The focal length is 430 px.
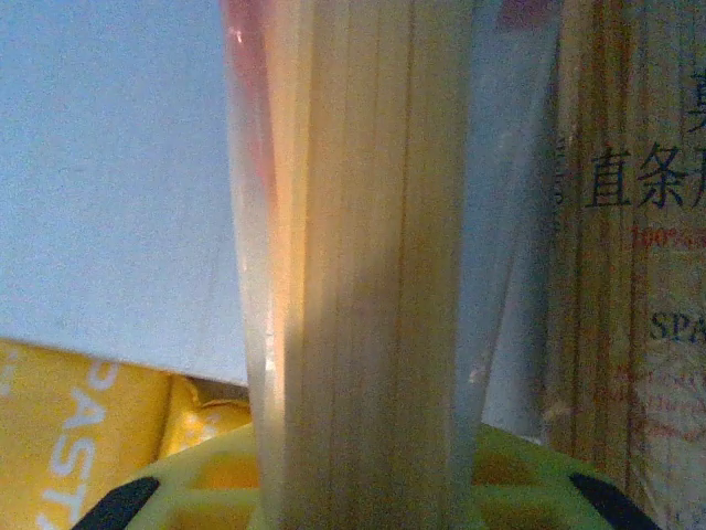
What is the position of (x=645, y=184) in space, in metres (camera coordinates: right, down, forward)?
(0.067, -0.019, 0.098)

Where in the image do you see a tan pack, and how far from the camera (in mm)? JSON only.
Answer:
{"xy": [640, 277], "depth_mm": 97}

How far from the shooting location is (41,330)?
127 mm

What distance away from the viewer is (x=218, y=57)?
0.133 metres

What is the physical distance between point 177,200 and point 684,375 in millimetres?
137

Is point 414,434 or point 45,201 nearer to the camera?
point 414,434

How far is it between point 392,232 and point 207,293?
8.2 cm

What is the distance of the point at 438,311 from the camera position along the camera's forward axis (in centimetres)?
6.1

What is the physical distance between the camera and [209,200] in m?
0.128

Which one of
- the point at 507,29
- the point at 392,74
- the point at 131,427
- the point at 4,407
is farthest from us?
the point at 4,407

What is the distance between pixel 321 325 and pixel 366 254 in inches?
0.46

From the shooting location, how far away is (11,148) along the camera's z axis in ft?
0.434

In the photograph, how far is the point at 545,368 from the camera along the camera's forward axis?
0.111m

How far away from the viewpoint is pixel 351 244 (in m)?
0.060

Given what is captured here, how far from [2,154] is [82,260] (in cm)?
4.3

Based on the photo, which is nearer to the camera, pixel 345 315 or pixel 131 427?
pixel 345 315

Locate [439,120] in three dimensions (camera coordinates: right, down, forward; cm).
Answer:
(1.2, -2.1, 6.0)

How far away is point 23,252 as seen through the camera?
0.424ft
